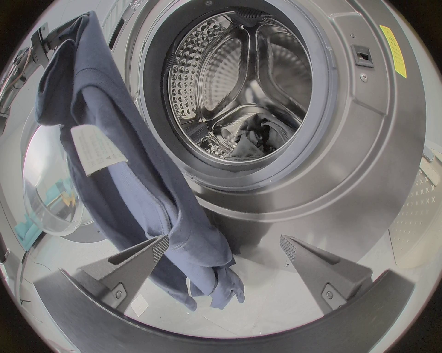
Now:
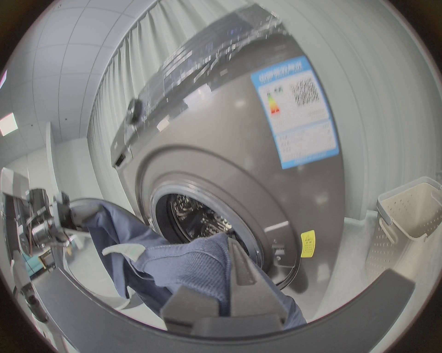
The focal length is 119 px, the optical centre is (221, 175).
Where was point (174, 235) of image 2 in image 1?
[166, 124]
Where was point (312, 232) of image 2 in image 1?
moved
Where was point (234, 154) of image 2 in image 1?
out of view
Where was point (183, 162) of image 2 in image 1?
out of view
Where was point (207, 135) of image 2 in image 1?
out of view
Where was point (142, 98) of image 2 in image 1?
out of view
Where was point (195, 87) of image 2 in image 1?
out of view
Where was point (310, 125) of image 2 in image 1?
out of view
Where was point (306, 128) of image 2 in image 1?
out of view
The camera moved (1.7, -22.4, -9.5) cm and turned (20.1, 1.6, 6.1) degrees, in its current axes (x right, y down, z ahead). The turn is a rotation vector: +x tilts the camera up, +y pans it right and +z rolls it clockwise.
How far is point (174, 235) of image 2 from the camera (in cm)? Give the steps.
Match in image 1: (166, 124)
Lens distortion: too large to triangulate
Depth ≈ 37.3 cm
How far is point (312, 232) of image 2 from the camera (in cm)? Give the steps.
Match in image 1: it moved, so can't triangulate
Depth ≈ 13.1 cm
